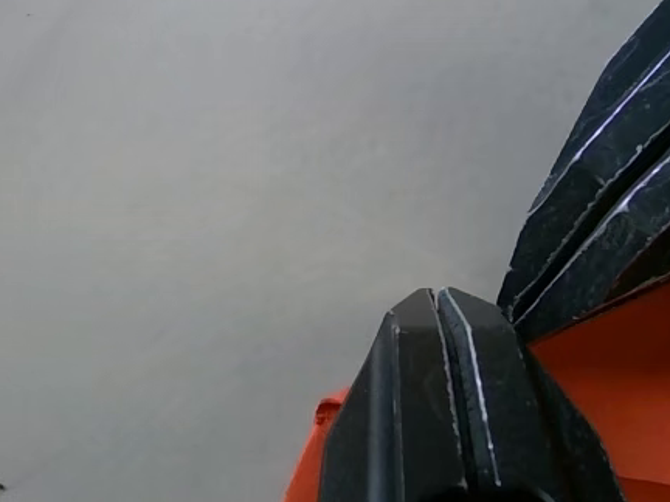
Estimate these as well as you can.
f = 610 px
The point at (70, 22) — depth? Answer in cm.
17 centimeters
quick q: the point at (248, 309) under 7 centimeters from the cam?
no
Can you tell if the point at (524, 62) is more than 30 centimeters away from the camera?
no
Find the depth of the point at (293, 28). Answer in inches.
6 inches
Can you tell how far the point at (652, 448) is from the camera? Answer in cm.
8 centimeters
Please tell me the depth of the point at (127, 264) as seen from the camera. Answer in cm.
12 centimeters
